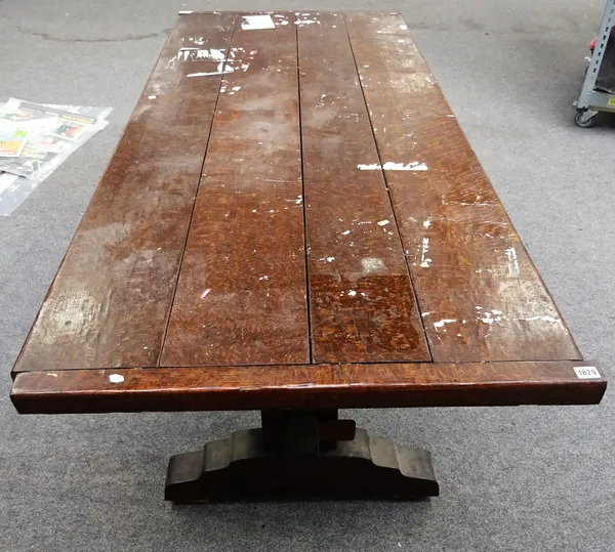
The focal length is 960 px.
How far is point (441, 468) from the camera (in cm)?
211.3
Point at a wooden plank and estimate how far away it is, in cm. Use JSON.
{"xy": [306, 385], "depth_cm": 147.3}
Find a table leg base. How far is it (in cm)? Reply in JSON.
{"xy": [298, 472], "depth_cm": 198.7}
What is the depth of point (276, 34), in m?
2.692
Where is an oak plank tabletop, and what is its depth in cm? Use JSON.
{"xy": [294, 241], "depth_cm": 174.5}
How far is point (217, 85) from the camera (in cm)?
234.4
